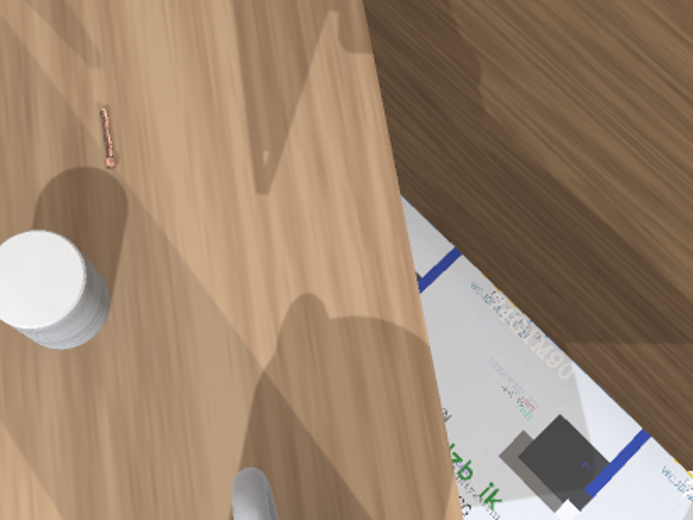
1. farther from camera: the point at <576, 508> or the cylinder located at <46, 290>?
The point at <576, 508> is further.
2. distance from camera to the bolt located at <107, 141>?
34.4 cm from the camera.
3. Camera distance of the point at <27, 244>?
Its depth is about 29.5 cm.
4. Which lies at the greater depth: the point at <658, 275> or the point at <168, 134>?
The point at <658, 275> is deeper.
